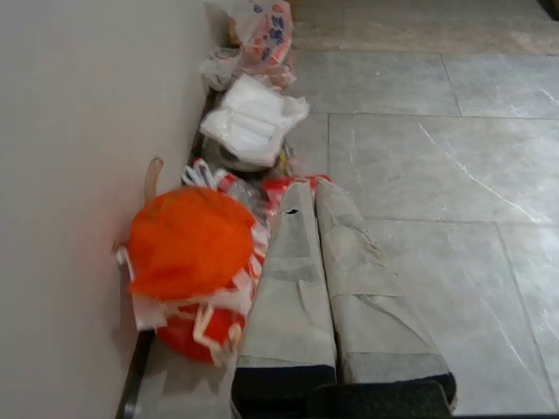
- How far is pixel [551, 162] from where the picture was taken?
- Looks like 1092 millimetres.
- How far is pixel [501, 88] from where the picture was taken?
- Looks like 1303 millimetres.
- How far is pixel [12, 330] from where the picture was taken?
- Looks like 425 millimetres.
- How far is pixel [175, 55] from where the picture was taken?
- Looks like 922 millimetres.
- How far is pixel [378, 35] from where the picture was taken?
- Looks like 1536 millimetres.
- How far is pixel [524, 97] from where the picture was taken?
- Looks like 1277 millimetres.
